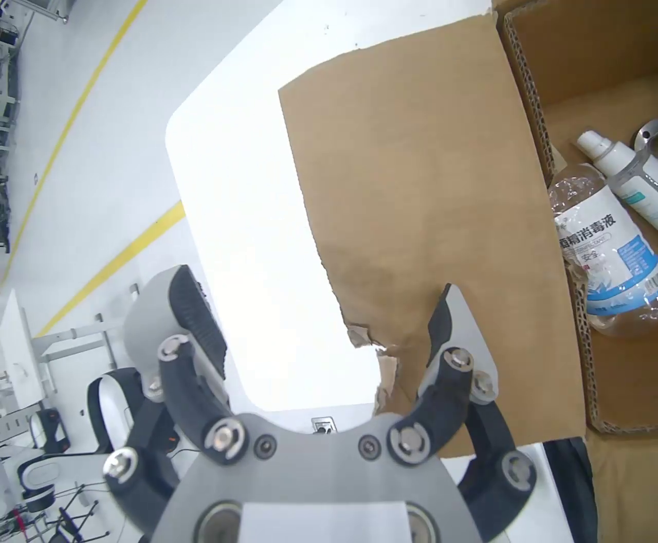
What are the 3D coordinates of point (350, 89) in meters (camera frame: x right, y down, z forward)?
(0.016, -0.099, 0.130)

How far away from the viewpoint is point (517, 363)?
0.12m

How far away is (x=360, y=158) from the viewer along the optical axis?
5.14 inches

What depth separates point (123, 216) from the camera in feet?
5.45

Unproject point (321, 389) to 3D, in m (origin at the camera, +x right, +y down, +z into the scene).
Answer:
(0.002, 0.182, 0.384)

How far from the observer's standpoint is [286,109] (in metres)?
0.14

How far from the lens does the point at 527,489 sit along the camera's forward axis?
0.06 meters

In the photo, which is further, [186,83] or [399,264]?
[186,83]

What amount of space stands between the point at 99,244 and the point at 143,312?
2445 millimetres

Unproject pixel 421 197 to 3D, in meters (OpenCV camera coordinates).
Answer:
(0.052, -0.039, 0.126)

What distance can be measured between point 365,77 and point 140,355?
165 millimetres

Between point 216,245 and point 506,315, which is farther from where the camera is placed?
point 216,245

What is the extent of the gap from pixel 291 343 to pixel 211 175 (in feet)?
1.07

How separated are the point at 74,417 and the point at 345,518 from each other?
4102 millimetres

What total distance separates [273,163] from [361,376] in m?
0.34

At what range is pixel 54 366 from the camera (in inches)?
104.04

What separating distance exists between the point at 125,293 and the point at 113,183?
0.80 meters

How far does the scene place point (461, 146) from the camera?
12.0 cm

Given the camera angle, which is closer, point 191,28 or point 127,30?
point 191,28

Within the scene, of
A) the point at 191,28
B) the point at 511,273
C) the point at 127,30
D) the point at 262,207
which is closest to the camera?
the point at 511,273

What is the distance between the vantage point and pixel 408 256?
0.13 m

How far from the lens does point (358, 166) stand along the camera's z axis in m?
0.13

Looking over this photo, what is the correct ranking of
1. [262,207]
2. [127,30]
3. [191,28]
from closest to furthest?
1. [262,207]
2. [191,28]
3. [127,30]
